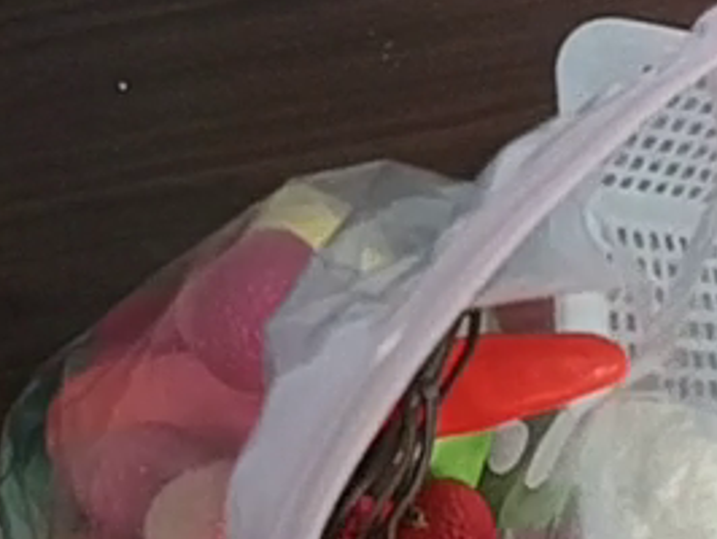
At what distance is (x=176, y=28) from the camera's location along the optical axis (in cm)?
45.3

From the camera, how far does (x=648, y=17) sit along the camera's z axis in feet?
1.764

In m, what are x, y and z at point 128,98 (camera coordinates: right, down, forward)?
(-0.113, -0.084, 0.430)

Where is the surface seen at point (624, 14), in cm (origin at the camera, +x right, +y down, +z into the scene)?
(16.7, -15.5, 53.2)

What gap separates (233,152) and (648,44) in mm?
201

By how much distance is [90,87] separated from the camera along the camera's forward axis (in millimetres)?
428

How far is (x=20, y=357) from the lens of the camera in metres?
0.368

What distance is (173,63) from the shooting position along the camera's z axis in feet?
1.458

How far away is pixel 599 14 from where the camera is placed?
0.527 meters

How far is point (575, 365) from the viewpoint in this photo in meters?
0.156

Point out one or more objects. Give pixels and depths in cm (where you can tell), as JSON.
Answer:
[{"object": "zipper strip", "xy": [508, 187]}, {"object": "red pepper", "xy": [535, 375], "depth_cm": 15.7}]

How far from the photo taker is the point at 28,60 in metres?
0.427
